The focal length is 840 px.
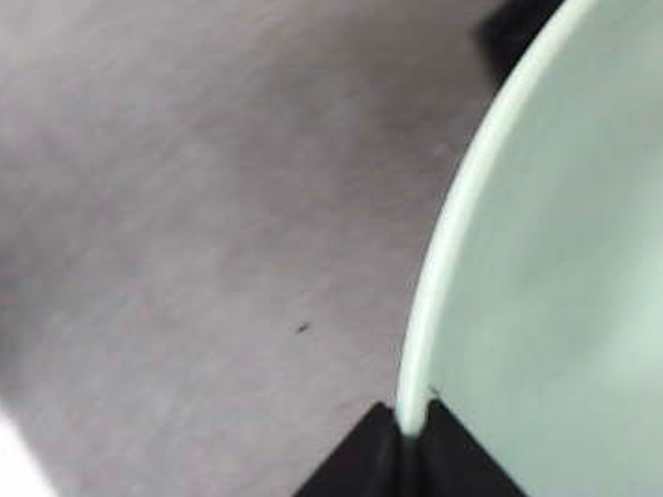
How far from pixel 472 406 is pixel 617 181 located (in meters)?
0.04

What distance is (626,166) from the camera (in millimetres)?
133

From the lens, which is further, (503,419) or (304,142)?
(304,142)

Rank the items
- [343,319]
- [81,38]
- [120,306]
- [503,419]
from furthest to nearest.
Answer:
[81,38]
[120,306]
[343,319]
[503,419]

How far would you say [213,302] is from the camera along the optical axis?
0.43 meters

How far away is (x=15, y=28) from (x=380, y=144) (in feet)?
0.76

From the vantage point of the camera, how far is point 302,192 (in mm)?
427

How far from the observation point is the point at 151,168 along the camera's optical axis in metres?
0.46

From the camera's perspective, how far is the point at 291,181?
0.43m

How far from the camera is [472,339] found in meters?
0.13

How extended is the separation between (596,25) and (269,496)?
0.34 metres

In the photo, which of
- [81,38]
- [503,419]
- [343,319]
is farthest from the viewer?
[81,38]

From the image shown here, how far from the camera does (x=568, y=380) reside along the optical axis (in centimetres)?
13.9

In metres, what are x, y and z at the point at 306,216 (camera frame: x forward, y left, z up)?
(0.425, 0.013, 0.016)

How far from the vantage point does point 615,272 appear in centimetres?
13.9

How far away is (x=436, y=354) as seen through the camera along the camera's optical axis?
11.4 cm

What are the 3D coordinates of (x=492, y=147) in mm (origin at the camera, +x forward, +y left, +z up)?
(109, -21, 13)

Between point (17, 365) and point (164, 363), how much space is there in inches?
3.32

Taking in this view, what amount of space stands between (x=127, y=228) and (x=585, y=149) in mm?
358

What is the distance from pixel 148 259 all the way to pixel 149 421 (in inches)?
3.25

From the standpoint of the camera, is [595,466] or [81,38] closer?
[595,466]

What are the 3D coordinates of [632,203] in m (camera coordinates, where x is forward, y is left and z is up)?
(0.136, -0.050, 0.007)

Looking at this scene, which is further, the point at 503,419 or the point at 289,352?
the point at 289,352
